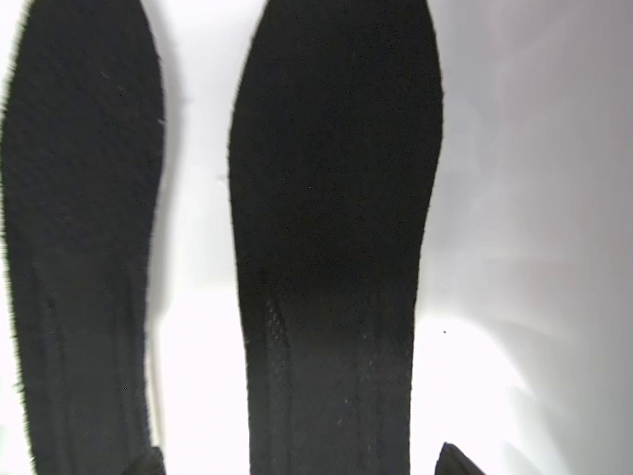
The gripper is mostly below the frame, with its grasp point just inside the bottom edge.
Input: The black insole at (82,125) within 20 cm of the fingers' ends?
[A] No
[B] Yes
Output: B
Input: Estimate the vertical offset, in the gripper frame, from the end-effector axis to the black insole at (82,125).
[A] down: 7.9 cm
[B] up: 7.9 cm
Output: B
